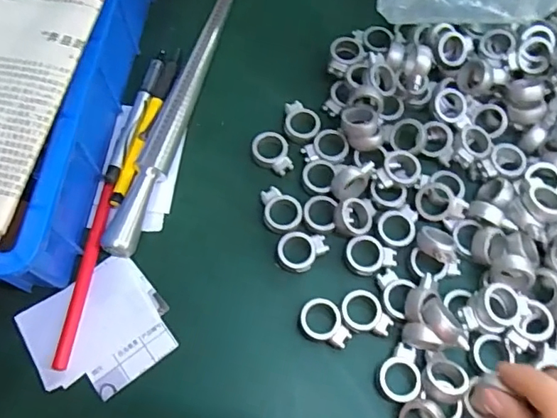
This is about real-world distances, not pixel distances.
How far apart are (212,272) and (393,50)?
0.213m

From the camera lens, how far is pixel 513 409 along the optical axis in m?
0.267

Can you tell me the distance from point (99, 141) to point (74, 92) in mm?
74

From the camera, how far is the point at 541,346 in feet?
1.014

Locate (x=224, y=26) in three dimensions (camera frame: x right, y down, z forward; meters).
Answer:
(-0.043, -0.148, 0.402)

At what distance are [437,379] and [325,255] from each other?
0.336 ft

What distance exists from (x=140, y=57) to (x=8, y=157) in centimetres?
17.1

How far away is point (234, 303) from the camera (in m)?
0.324

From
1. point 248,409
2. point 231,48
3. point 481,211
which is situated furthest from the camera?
point 231,48

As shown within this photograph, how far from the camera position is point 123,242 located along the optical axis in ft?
1.048

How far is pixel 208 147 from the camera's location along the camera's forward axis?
1.201ft

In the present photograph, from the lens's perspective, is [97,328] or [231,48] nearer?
[97,328]

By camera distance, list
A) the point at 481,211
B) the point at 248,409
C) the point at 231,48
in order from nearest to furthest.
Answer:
the point at 248,409
the point at 481,211
the point at 231,48

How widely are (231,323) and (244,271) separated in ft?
0.115

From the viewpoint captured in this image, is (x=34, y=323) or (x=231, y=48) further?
(x=231, y=48)

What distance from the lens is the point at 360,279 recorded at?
13.01 inches

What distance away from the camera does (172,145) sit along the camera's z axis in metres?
0.349

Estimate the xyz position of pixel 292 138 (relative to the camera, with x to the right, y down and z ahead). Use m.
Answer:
(0.010, -0.051, 0.365)

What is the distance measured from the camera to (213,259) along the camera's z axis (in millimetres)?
336

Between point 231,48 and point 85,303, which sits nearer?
point 85,303

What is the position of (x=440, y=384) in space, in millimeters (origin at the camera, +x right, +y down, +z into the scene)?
(96, 104, 294)

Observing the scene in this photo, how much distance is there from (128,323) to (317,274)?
0.126 metres

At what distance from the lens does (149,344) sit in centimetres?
31.2
